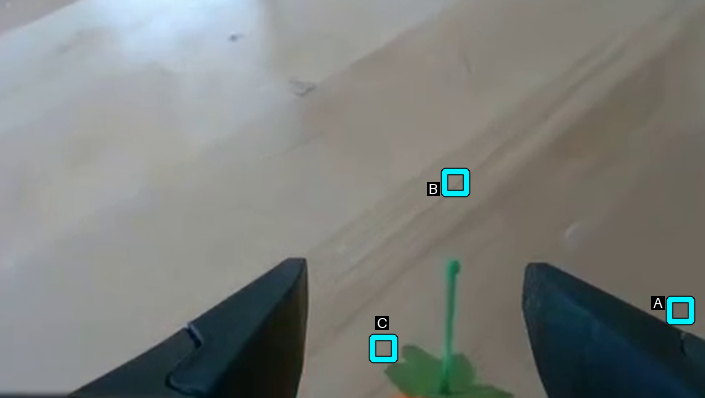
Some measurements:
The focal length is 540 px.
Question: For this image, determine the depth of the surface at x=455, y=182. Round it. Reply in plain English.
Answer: The depth of the surface at x=455, y=182 is 16 centimetres.

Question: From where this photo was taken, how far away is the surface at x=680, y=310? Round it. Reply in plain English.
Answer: The surface at x=680, y=310 lies at roughly 14 centimetres from the camera.

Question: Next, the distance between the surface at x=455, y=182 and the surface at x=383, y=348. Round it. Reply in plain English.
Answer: The direct distance between the surface at x=455, y=182 and the surface at x=383, y=348 works out to 5 centimetres.

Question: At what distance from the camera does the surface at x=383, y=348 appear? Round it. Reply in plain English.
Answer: From the lens, the surface at x=383, y=348 is about 13 centimetres away.

